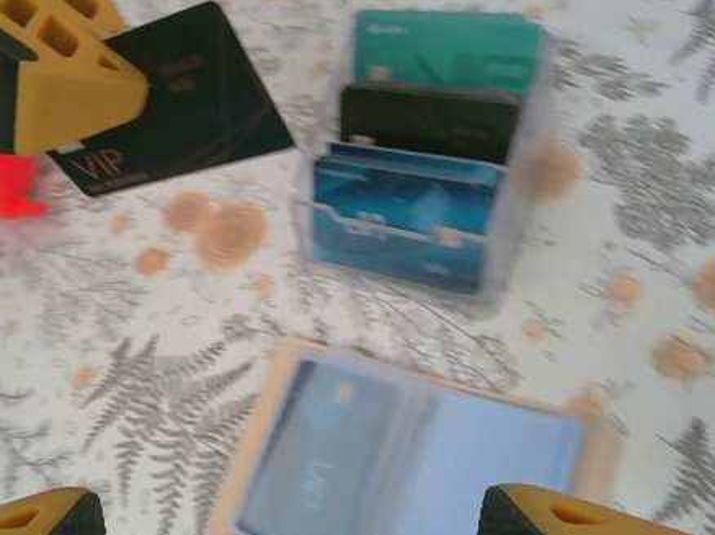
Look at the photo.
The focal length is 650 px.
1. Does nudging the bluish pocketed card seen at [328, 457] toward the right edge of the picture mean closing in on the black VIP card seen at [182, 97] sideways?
No
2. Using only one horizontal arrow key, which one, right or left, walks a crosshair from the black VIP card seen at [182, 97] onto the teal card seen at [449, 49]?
Right
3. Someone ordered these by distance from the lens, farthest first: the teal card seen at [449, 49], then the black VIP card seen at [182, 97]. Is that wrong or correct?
Correct
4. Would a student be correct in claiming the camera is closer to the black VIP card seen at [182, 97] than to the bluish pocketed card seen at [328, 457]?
Yes
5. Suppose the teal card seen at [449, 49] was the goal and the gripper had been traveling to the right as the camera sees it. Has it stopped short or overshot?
Stopped short
